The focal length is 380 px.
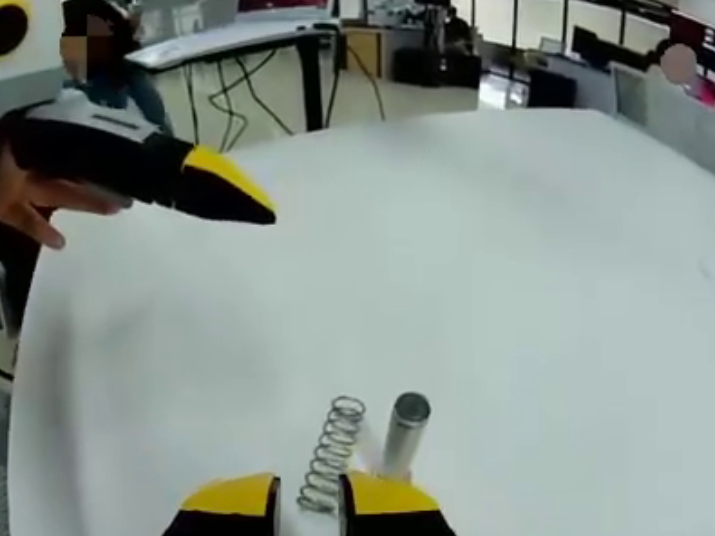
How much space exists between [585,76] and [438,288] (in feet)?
15.415

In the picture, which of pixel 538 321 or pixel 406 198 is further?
pixel 406 198

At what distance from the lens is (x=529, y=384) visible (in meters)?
0.181

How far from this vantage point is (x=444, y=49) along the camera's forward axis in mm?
4407

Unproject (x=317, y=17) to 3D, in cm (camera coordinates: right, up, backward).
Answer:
(-4.0, 35.1, -45.1)

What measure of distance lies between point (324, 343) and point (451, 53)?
17.415ft

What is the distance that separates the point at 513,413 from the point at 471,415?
2.2cm

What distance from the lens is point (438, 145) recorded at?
0.464 m

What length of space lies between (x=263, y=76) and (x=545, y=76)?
10.728 ft

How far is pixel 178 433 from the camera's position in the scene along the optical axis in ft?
0.500

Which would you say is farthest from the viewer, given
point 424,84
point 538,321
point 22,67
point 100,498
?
point 424,84

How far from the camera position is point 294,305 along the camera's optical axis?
0.227 m

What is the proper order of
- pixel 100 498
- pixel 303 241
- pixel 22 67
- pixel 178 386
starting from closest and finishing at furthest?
pixel 22 67, pixel 100 498, pixel 178 386, pixel 303 241

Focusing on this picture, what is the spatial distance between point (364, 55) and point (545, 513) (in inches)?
204.08

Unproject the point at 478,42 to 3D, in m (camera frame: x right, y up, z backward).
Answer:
(1.845, 3.237, -4.647)

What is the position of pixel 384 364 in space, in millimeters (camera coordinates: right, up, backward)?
(15, -49, -191)

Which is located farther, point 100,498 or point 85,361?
point 85,361

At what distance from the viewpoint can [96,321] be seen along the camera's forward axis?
211mm

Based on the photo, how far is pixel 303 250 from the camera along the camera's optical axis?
272 millimetres

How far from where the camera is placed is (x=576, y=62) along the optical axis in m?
3.458

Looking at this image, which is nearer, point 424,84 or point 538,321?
point 538,321

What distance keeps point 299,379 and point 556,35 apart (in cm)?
595.5

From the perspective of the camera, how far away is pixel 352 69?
4.870 metres
